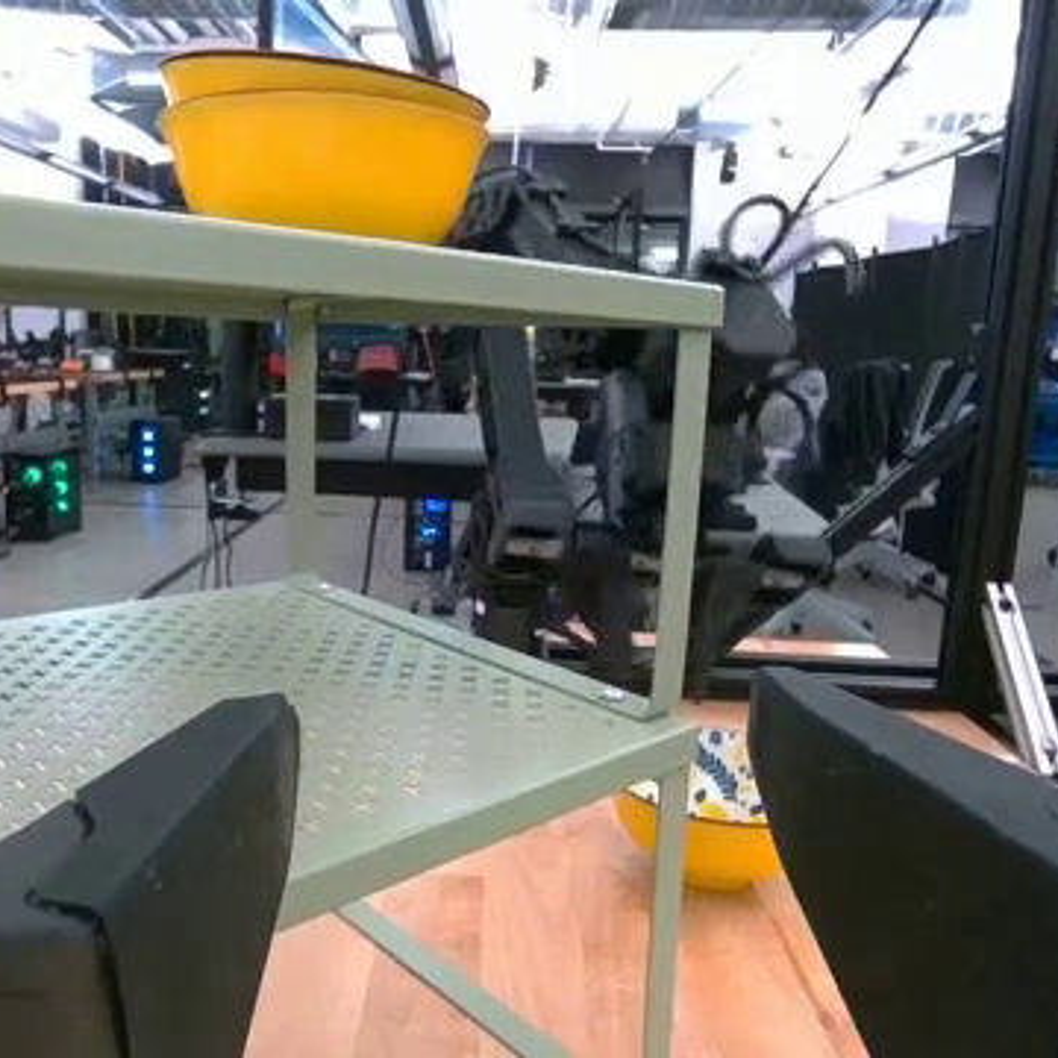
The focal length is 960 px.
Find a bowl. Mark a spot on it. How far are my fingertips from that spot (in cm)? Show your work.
Where the fingertips would meet: pixel (516, 705), depth ≈ 11.0 cm
Bowl: pixel (307, 160), depth ≈ 30.9 cm
Forward = object depth - fingertip depth = 30.9 - 11.0 = 19.9 cm
Right of the fingertips ≈ -5.0 cm
Down from the fingertips ≈ -14.3 cm
Straight-line distance = √(forward² + right² + down²) = √(19.9² + (-5.0)² + (-14.3)²) = 25.0 cm
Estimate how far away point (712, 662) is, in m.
0.728
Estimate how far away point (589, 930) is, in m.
0.435
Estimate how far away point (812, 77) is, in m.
3.961
